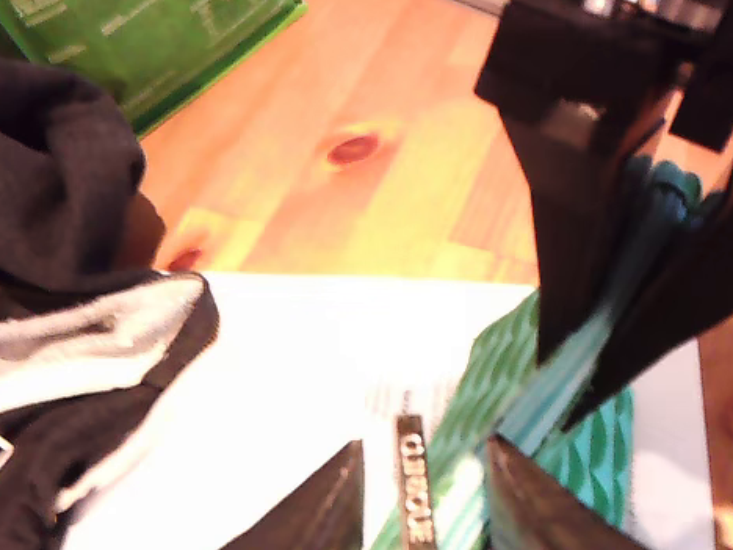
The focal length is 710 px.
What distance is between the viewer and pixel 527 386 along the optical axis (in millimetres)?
151

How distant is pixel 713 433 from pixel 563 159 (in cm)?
18.6

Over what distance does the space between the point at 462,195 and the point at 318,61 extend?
14.6cm

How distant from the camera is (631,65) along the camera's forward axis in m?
0.116

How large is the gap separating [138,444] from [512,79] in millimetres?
234

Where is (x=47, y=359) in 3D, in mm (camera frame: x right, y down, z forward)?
(-140, 38, 320)

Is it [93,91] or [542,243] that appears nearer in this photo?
[542,243]

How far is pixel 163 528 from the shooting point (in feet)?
0.921

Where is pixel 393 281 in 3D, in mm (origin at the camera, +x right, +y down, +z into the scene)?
(13, 3, 334)

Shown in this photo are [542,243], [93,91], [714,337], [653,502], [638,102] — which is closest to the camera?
[638,102]

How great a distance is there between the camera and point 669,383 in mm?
279

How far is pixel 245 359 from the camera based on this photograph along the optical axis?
1.053 ft

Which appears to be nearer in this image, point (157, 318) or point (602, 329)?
point (602, 329)

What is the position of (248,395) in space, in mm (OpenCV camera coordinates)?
(-52, 53, 310)

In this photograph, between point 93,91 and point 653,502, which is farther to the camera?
point 93,91

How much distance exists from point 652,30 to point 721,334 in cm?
21.0

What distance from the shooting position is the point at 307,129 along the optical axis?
1.339 ft

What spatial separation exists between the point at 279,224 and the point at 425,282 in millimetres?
86

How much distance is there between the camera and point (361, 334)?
12.56 inches

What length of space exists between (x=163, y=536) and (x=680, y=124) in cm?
24.2

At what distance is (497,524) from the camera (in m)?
0.115

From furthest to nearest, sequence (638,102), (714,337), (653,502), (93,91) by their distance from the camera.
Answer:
(93,91) → (714,337) → (653,502) → (638,102)

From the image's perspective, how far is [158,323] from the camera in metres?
0.321
